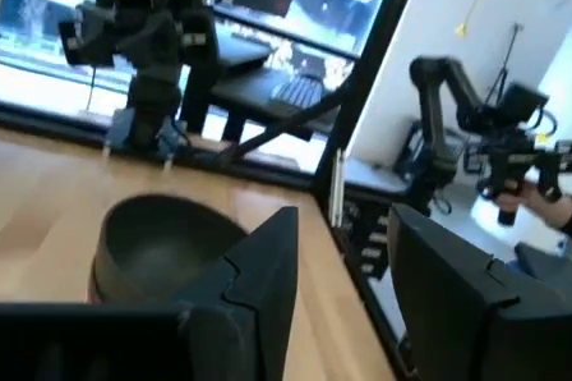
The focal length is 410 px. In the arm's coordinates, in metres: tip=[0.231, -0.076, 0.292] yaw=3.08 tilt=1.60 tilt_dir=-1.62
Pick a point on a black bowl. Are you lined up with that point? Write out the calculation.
Black bowl: at (167, 235)
Spot straight below the gripper: below the image
Offset right in the image ≈ -0.083 m
Offset up in the image ≈ 0.253 m
Image right, in the arm's axes = (cos(yaw), sin(yaw)) = (cos(3.08), sin(3.08)) = (-0.998, 0.062)
Image up, in the arm's axes = (-sin(yaw), cos(yaw)) = (-0.062, -0.998)
Move = offset right × image right + offset up × image up = -0.083 × (-0.998, 0.062) + 0.253 × (-0.062, -0.998) = (0.067, -0.258) m
Target = tip + move = (0.231, -0.076) + (0.067, -0.258) = (0.298, -0.334) m
Length of the move = √(0.067² + (-0.258)²) = 0.267 m
Lined up (within 0.02 m)? 0.267 ≥ 0.02, so no
